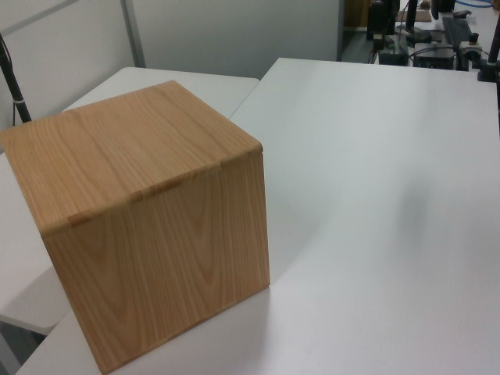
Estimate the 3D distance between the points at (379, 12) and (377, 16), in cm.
0.8
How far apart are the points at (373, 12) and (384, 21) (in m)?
0.039
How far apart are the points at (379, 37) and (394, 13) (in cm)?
9.5
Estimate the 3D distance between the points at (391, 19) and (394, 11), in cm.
2.7
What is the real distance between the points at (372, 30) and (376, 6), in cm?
4.7
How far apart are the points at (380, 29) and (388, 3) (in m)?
0.061
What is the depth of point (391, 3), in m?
0.973
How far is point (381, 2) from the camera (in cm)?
94.2
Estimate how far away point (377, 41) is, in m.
0.993
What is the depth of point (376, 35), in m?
0.987
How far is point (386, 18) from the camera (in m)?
0.975
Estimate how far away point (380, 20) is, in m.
0.952
